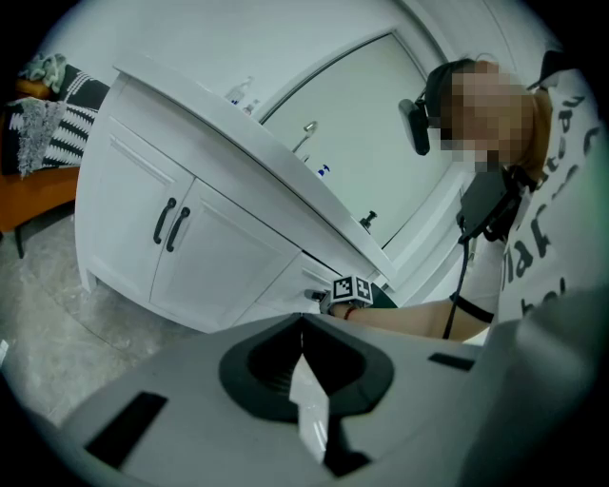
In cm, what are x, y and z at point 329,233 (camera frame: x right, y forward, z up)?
(6.8, 36.1, 2.4)

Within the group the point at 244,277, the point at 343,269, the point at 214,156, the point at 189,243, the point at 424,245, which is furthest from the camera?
the point at 424,245

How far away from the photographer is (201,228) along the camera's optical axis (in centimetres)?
27.1

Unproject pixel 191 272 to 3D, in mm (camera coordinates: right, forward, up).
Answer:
(-280, 306, -75)

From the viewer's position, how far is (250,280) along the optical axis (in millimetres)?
362

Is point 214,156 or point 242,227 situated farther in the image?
point 242,227

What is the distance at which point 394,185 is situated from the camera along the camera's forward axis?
3.458ft

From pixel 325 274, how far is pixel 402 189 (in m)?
1.20

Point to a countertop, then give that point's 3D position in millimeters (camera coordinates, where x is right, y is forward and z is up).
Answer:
(239,114), at (-100, 170, 202)

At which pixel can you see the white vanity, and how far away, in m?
[189,238], 0.271 m

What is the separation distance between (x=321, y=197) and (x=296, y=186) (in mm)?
53

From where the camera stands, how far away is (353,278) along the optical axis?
331 mm

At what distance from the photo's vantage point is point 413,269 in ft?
5.69

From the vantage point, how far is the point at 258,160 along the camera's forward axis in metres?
0.22

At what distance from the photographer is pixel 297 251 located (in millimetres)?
363

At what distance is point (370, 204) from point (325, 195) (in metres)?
0.98

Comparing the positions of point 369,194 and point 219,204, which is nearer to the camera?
point 219,204

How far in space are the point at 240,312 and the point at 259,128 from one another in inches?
18.57

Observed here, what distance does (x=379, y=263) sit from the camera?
0.42m

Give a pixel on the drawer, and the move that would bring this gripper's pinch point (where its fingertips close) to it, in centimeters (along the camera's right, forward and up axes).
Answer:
(290, 276), offset (-4.2, 28.2, -4.0)
